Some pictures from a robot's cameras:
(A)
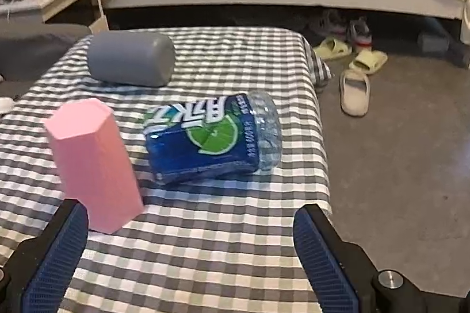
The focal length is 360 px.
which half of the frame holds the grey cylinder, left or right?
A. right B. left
B
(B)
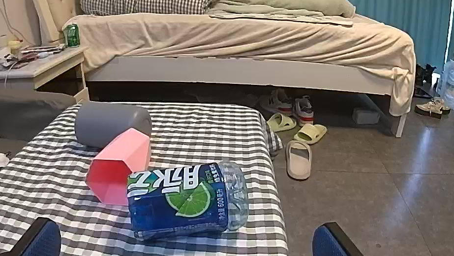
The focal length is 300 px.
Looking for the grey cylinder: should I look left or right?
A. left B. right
A
